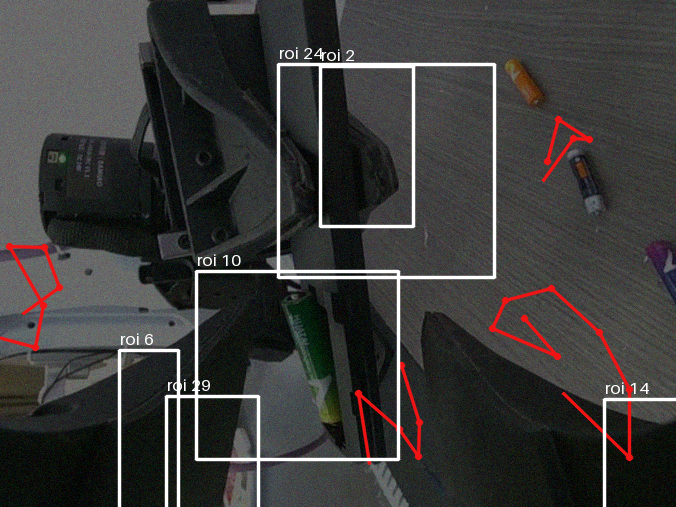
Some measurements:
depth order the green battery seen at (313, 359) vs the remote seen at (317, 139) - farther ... the green battery
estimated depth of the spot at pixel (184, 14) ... 18.7 cm
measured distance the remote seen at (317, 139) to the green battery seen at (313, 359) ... 6.9 cm
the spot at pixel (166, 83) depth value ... 18.8 cm
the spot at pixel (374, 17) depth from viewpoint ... 55.6 cm
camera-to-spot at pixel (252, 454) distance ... 79.0 cm
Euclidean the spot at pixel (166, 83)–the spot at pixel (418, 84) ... 32.5 cm
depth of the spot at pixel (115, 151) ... 25.9 cm
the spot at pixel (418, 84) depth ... 46.7 cm
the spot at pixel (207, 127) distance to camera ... 19.0 cm
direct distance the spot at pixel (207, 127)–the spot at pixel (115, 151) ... 9.5 cm
